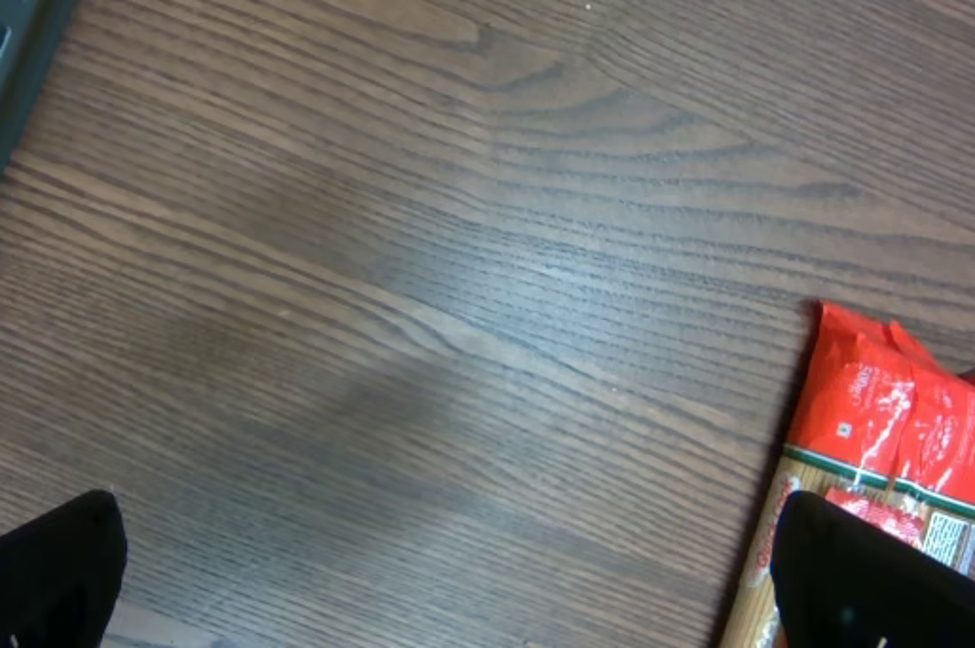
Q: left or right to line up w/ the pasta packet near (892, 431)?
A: Right.
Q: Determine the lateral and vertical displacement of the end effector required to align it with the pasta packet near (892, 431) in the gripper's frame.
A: Right: 0.186 m; down: 0.082 m.
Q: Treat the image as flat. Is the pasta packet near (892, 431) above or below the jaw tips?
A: Above.
